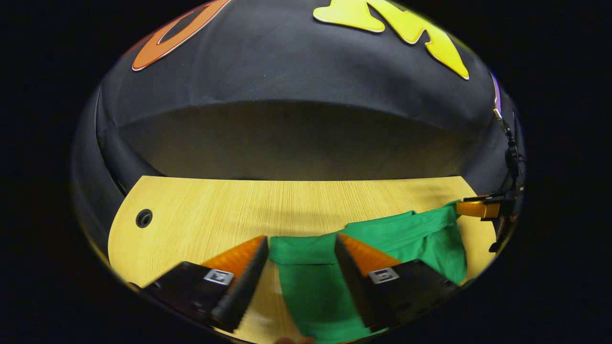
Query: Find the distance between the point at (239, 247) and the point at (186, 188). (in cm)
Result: Approx. 29.4 centimetres
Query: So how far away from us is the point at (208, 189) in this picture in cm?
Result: Approx. 29.6 centimetres
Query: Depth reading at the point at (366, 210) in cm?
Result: Approx. 28.9 centimetres
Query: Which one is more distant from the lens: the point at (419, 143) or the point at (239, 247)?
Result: The point at (419, 143)
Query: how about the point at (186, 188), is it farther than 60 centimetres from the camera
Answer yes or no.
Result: No
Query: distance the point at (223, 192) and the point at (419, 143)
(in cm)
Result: Approx. 43.6 centimetres
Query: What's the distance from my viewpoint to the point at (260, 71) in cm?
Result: Approx. 14.5 centimetres
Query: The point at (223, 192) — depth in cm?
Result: Approx. 29.7 centimetres
